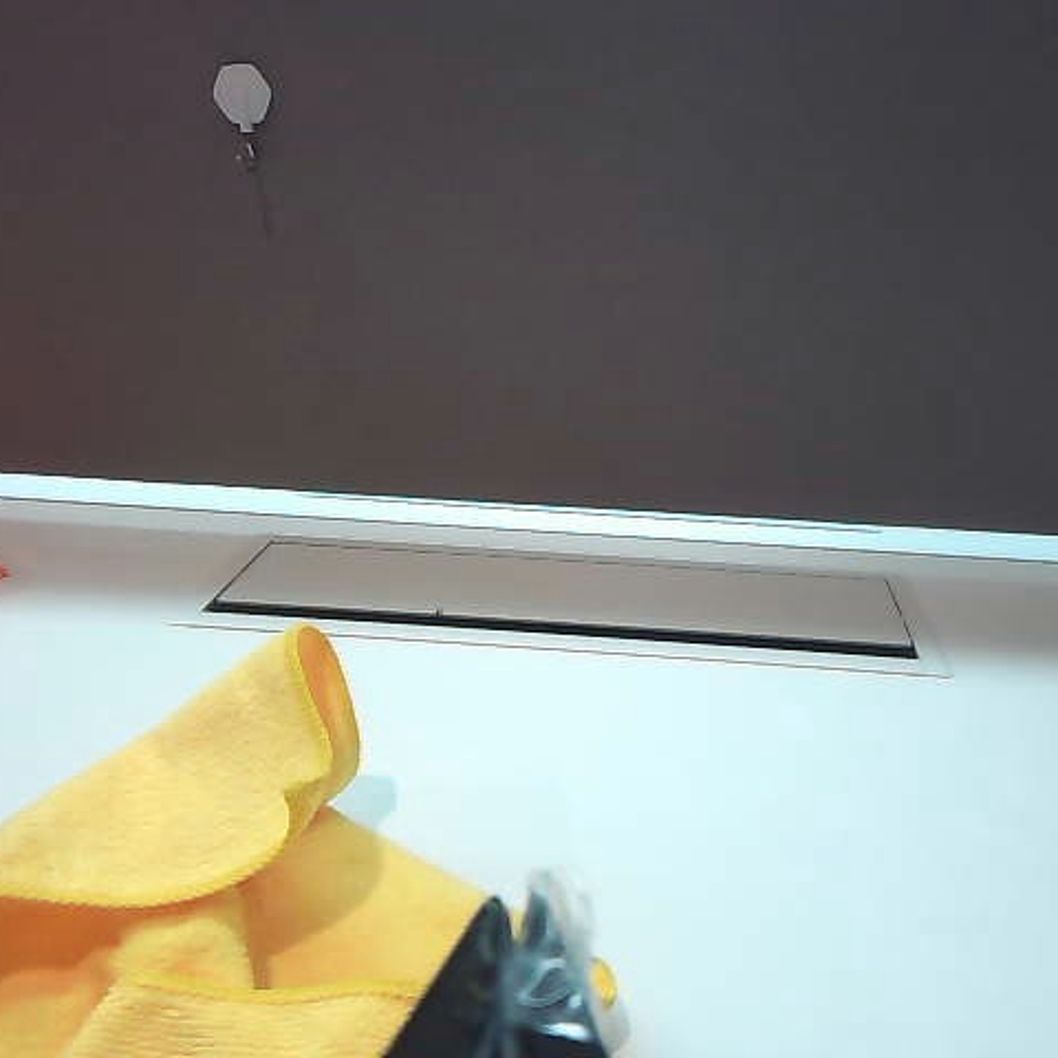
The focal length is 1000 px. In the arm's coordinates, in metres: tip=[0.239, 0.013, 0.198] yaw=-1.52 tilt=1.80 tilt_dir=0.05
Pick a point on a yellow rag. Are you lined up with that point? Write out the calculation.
Yellow rag: pixel (177, 904)
Spot straight below the gripper: below the picture
Gap right in the picture ≈ -0.116 m
Gap up in the picture ≈ 0.161 m
Picture right, in the arm's axes = (cos(yaw), sin(yaw)) = (cos(-1.52), sin(-1.52)) = (0.051, -0.999)
Picture up, in the arm's axes = (-sin(yaw), cos(yaw)) = (0.999, 0.051)
Move = gap right × picture right + gap up × picture up = -0.116 × (0.051, -0.999) + 0.161 × (0.999, 0.051) = (0.155, 0.124) m
Goal = tip + move = (0.239, 0.013) + (0.155, 0.124) = (0.394, 0.137) m
Length of the move = √(0.155² + 0.124²) = 0.198 m
Lined up (within 0.02 m)? 0.198 ≥ 0.02, so no
